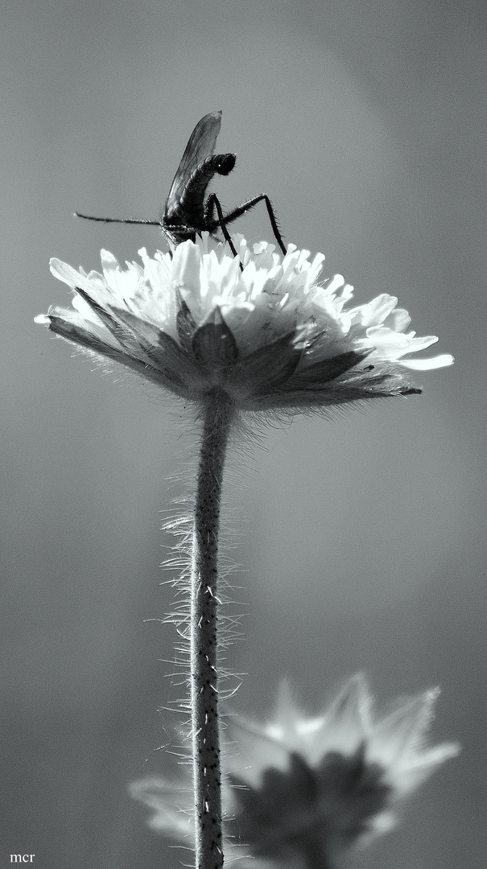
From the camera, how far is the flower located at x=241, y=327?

Roughly 9.4 cm

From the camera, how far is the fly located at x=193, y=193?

Roughly 11.7 cm

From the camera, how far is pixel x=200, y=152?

Roughly 11.5 cm

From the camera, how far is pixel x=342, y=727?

Roughly 10.3 cm

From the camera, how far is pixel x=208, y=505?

Roughly 9.0 cm

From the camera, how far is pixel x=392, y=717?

Roughly 10.3 cm

